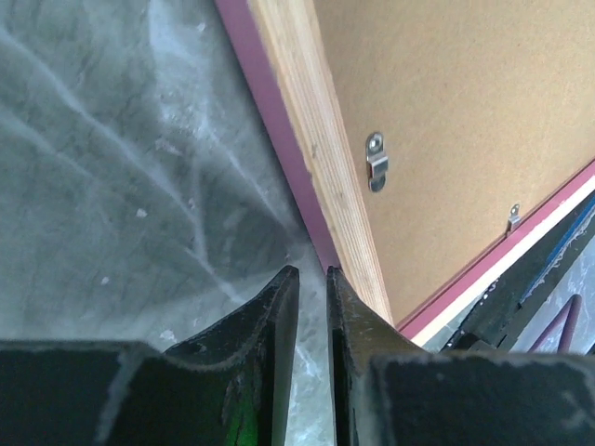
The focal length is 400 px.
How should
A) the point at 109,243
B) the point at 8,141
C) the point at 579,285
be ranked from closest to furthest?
the point at 8,141
the point at 109,243
the point at 579,285

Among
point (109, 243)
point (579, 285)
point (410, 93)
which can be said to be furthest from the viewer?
point (579, 285)

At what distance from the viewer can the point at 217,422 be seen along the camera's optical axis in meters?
0.05

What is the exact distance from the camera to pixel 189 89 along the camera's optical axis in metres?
0.11

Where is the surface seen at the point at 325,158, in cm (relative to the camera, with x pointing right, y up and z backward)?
(0.9, 2.0, -12.4)

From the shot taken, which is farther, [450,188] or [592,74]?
[592,74]

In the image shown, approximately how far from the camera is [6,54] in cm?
8.6

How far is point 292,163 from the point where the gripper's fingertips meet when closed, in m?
0.04

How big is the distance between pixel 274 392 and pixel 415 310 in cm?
14.4

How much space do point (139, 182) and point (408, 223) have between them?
4.48 inches

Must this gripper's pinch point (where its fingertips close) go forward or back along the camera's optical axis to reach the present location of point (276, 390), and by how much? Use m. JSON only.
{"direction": "back", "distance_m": 0.059}

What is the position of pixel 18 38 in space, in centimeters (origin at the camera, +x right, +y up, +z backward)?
(-5.7, 3.8, -8.6)

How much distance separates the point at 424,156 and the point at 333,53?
2.56 inches

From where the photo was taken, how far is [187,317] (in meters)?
0.14

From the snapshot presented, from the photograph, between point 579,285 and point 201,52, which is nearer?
point 201,52

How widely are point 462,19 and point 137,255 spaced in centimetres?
13.7

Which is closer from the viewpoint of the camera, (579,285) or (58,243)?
(58,243)

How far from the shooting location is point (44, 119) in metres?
0.09

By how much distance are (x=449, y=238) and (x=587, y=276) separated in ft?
1.02

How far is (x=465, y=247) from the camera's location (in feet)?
0.70

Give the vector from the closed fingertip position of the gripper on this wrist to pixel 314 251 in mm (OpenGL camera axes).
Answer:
(2, 7, -14)

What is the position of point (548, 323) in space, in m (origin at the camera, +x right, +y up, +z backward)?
(0.268, -0.107, -0.404)

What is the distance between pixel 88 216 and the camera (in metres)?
0.11

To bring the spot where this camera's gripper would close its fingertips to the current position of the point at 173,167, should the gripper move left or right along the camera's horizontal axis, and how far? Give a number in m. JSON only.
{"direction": "left", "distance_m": 0.040}

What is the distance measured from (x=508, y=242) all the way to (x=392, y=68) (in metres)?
0.15

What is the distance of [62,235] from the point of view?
10.8 centimetres

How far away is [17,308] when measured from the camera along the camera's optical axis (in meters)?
0.11
